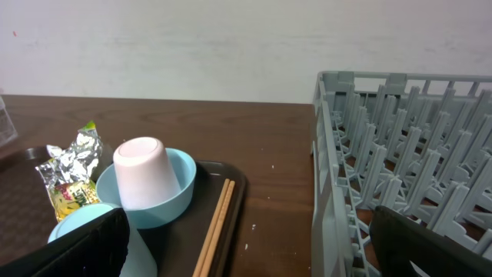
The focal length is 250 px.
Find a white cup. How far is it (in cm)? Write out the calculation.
Position in the image: (146, 176)
Opposite edges: (130, 140), (154, 204)
Apparent span = √((154 − 130)² + (204 − 140)²) = 68 px
True span ≈ 8.2 cm
Depth = focal length × true span / apparent span = 250 × 8.2 / 68 = 30.1 cm
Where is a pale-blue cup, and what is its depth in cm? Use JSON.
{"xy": [149, 218], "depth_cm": 28.1}
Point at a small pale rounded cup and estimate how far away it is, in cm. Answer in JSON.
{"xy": [74, 220], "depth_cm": 20.3}
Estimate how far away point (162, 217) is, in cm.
28.6
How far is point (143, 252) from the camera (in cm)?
23.1
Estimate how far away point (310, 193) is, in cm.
34.7
